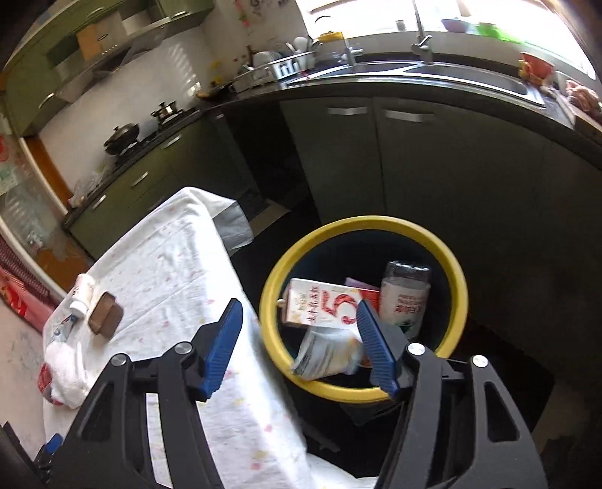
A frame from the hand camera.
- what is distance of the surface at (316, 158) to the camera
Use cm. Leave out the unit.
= 79.4
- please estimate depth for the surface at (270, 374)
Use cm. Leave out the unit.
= 20.1
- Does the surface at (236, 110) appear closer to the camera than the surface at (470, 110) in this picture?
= No.
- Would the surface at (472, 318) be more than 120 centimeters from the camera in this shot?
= No.
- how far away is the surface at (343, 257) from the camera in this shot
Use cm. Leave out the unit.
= 33.0
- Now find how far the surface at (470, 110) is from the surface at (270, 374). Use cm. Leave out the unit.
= 51.5
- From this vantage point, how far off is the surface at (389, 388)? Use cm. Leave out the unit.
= 6.3
